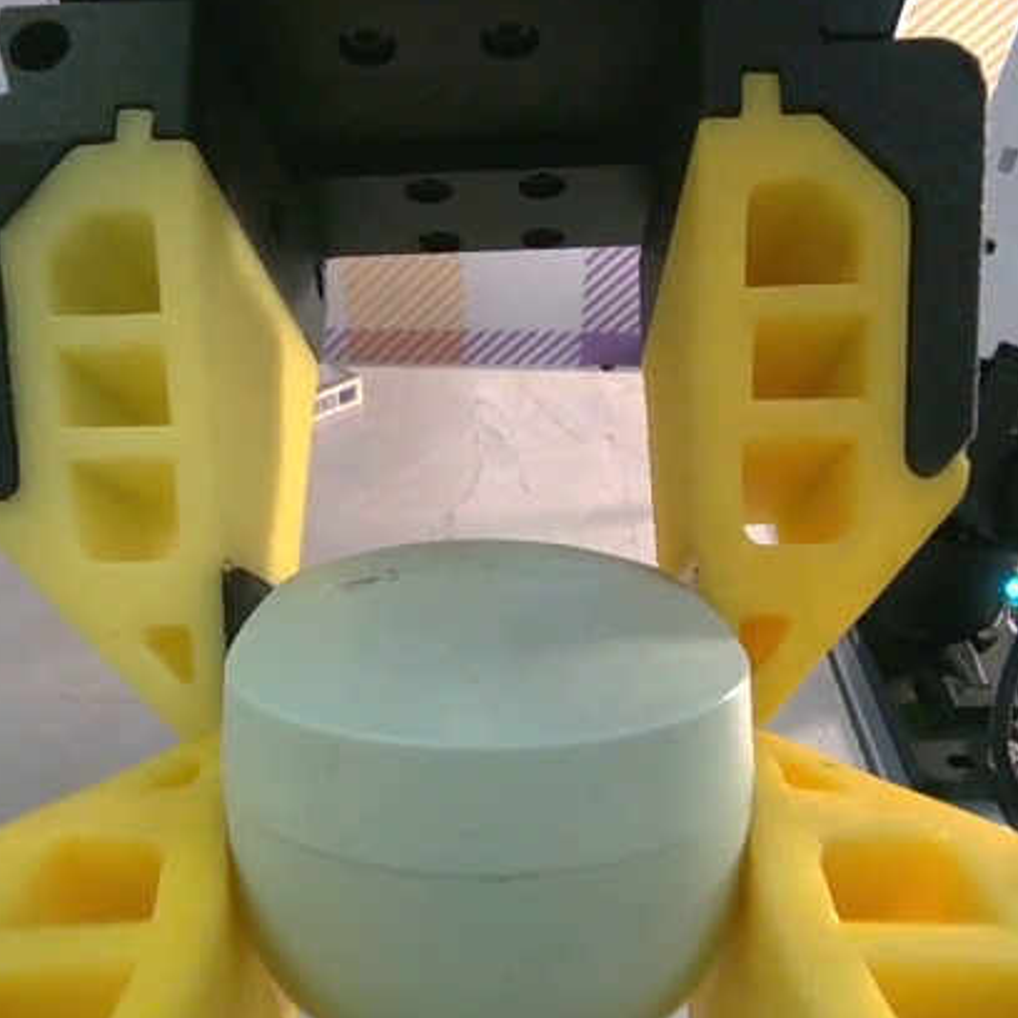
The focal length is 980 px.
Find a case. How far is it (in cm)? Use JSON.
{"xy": [487, 827], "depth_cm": 6.0}
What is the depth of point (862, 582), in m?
0.089
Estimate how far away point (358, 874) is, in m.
0.062
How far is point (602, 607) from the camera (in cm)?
7.9
